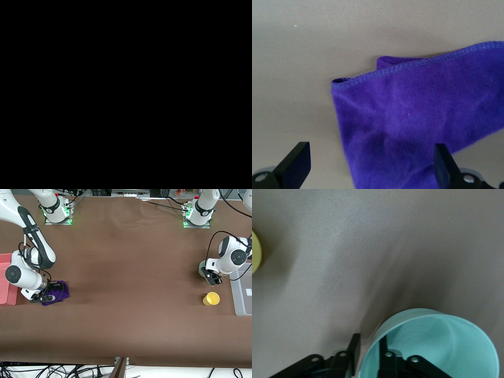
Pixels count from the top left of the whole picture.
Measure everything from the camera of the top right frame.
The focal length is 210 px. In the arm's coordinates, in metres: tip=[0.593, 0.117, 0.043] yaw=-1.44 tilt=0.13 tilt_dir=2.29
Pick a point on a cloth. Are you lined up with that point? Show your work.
Cloth: pixel (430, 113)
Going straight down, the gripper lands at: (379, 130)
Error right in the picture ≈ 0.046 m
Error up in the picture ≈ 0.017 m
Picture right, in the arm's axes = (cos(yaw), sin(yaw)) = (cos(-1.44), sin(-1.44)) = (0.130, -0.991)
Picture up, in the arm's axes = (-sin(yaw), cos(yaw)) = (0.991, 0.130)
Move = error right · picture right + error up · picture up = 0.046 · (0.130, -0.991) + 0.017 · (0.991, 0.130) = (0.023, -0.043) m
New position = tip + move = (0.593, 0.117) + (0.023, -0.043) = (0.616, 0.074) m
Length of the move = √(0.023² + (-0.043)²) = 0.049 m
Lined up (within 0.02 m)? 0.049 ≥ 0.02, so no
